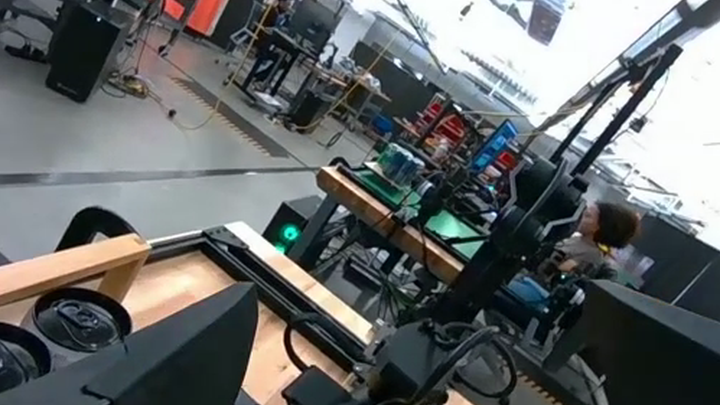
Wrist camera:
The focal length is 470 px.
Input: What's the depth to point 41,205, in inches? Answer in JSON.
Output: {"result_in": 82.0}
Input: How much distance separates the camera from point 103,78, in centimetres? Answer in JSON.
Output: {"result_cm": 344.0}
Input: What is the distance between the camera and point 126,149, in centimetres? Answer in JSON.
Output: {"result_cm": 305.1}
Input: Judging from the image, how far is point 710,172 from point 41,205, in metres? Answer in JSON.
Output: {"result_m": 5.199}
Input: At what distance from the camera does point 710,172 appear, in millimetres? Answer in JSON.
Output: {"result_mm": 4258}
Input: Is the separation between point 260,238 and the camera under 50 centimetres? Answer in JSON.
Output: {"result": false}
